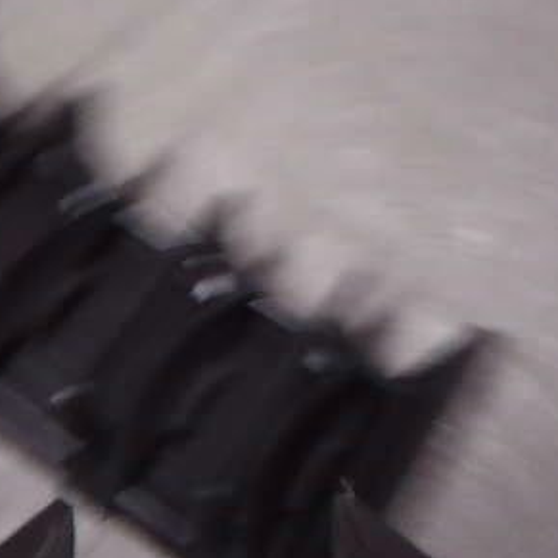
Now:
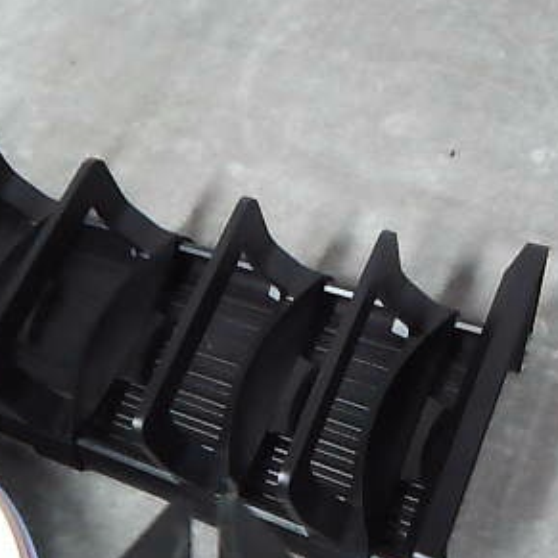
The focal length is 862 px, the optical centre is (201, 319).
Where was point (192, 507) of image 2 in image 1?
[71, 482]
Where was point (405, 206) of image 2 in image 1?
[343, 241]
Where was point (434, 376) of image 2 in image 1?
[333, 416]
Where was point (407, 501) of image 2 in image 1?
[284, 530]
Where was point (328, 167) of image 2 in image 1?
[278, 178]
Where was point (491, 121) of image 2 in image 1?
[434, 187]
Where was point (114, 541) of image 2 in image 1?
out of view
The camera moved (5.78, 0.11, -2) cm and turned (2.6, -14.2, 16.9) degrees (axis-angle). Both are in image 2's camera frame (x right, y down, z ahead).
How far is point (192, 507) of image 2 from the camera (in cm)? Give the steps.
Same point in image 1: (71, 482)
Lens distortion: small
Without the rotation = (71, 482) rotated by (-2.6, 14.2, -16.9) degrees = (342, 522)
Shift in x = 342 - 192 = 150 px
Pixels from centre = 342 - 201 = 141 px
Depth = (focal length * move right - pixels from centre * move ahead) / shift = (862 * 5.78 - 141 * (-2)) / 150 = (4982.36 - (-282)) / 150 = 5264.36 / 150 = 35.1 cm
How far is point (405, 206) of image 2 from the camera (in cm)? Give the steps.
Same point in image 1: (343, 241)
Lens distortion: small
Without the rotation = (343, 241) rotated by (-2.6, 14.2, -16.9) degrees = (546, 203)
Shift in x = 546 - 405 = 141 px
Pixels from centre = 546 - 201 = 345 px
Depth = (focal length * move right - pixels from centre * move ahead) / shift = (862 * 5.78 - 345 * (-2)) / 141 = (4982.36 - (-690)) / 141 = 5672.36 / 141 = 40.2 cm
